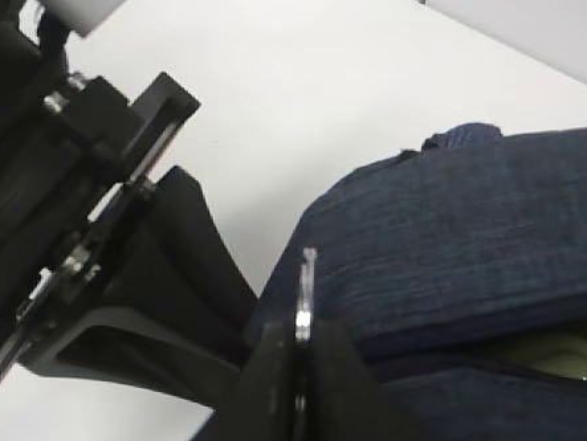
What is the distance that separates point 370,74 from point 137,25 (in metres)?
0.198

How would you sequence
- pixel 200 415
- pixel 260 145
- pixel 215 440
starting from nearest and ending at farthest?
pixel 215 440 → pixel 200 415 → pixel 260 145

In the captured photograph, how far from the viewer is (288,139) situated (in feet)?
1.565

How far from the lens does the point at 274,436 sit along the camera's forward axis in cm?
8.0

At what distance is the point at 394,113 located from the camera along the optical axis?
1.650ft

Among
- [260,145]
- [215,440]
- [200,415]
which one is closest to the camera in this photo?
[215,440]

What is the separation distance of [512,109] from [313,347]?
1.501 feet

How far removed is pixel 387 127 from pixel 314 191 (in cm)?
8.8

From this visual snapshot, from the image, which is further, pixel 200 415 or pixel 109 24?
pixel 109 24

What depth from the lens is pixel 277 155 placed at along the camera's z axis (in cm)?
46.6

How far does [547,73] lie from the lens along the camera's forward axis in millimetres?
549

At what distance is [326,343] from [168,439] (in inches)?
10.11

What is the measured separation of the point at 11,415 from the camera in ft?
1.110

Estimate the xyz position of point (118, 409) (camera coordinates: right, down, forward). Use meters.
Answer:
(-0.092, 0.100, 0.343)

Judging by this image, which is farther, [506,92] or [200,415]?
[506,92]

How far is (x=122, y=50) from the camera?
0.526m

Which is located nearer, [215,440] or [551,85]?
[215,440]

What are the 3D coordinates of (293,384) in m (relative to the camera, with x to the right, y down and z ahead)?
(0.000, 0.025, 0.098)

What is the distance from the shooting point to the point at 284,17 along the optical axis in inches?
22.42

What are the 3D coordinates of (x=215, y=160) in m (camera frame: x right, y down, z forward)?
(-0.055, -0.042, 0.458)

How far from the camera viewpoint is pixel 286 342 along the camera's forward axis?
0.349ft

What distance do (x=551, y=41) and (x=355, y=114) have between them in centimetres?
18.8

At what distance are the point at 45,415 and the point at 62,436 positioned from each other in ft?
0.051
